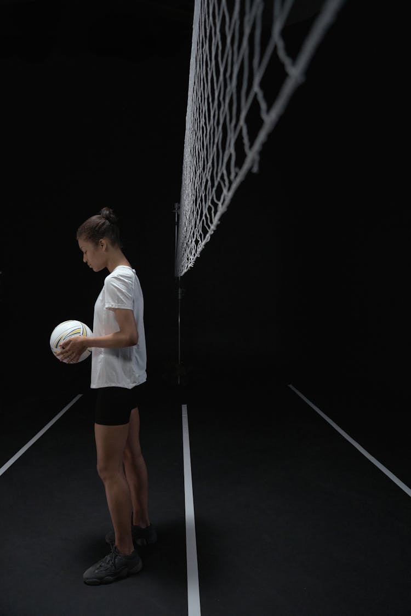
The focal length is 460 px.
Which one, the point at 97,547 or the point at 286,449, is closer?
the point at 97,547

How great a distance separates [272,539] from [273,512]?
0.27 meters

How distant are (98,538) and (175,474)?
79 cm

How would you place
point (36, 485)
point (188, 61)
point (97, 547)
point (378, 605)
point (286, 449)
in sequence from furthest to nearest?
point (188, 61), point (286, 449), point (36, 485), point (97, 547), point (378, 605)

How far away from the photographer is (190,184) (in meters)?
2.62

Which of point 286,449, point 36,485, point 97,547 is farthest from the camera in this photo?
point 286,449

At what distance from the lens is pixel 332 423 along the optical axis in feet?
13.1

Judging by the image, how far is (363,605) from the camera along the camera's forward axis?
1652 mm

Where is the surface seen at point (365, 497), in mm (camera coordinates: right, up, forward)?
(878, -1041, 2541)

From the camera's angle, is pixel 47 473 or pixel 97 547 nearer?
pixel 97 547

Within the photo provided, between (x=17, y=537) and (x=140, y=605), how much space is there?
30.1 inches

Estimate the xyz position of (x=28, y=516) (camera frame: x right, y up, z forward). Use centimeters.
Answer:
(-88, -103, 229)

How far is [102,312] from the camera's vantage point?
1.72 m

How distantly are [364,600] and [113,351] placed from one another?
1287 mm

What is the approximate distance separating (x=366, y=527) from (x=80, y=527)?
1370mm

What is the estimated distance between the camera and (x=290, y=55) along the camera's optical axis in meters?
5.84

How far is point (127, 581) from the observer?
1793 mm

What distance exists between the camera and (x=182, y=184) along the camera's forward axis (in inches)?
150

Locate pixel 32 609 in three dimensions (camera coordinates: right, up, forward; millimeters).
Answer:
(-605, -1055, 1618)

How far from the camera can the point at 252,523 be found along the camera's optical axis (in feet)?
7.41

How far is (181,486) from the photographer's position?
268cm

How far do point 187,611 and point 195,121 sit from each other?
77.1 inches

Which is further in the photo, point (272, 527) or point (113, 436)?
point (272, 527)
